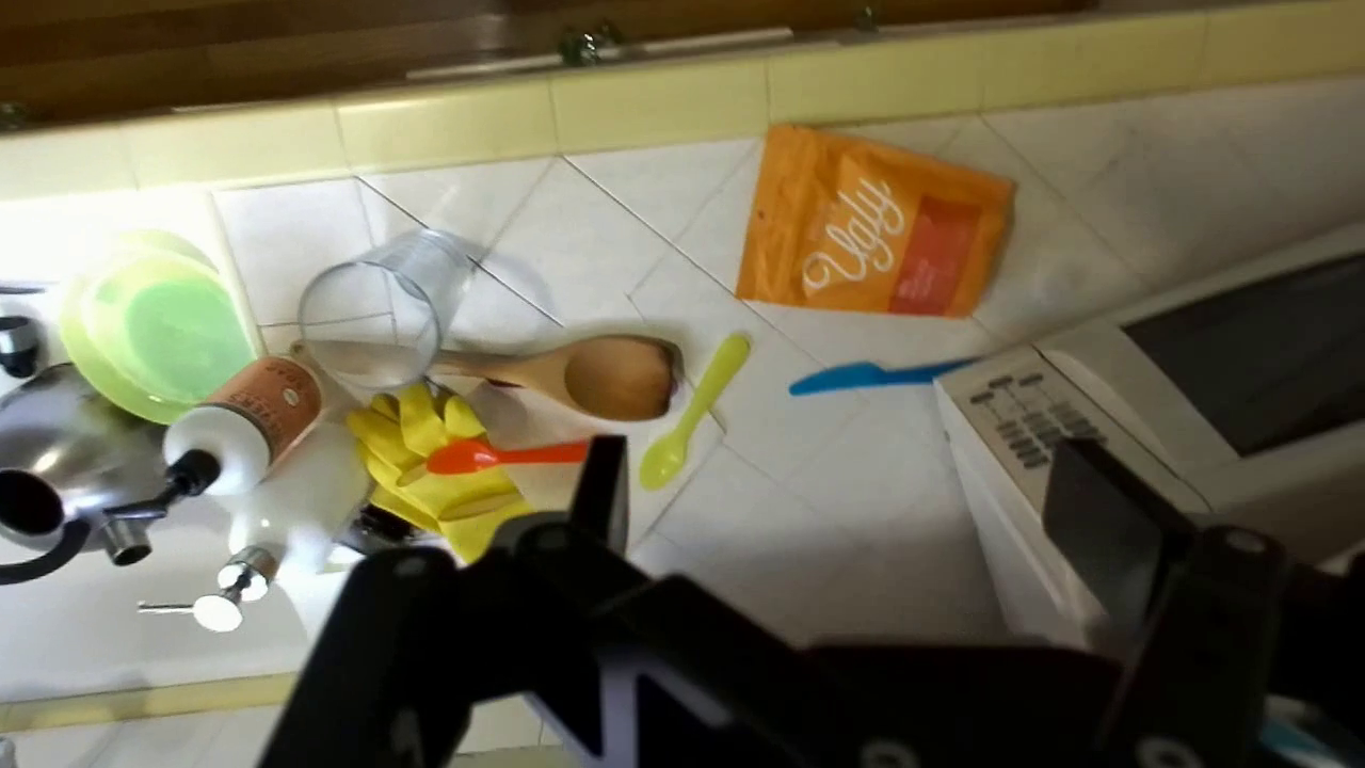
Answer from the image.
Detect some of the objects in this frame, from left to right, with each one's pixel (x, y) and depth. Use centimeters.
- metal kettle: [68, 454], 75.9 cm
- green plastic bowl: [153, 328], 74.3 cm
- white soap bottle: [298, 513], 55.9 cm
- clear drinking glass: [378, 319], 52.1 cm
- yellow rubber glove: [395, 434], 62.8 cm
- orange plastic spoon: [463, 456], 61.9 cm
- wooden spoon: [621, 378], 62.7 cm
- yellow-green plastic spoon: [668, 454], 67.3 cm
- orange pouch: [836, 222], 57.4 cm
- blue plastic knife: [864, 374], 65.7 cm
- white microwave: [1237, 394], 49.7 cm

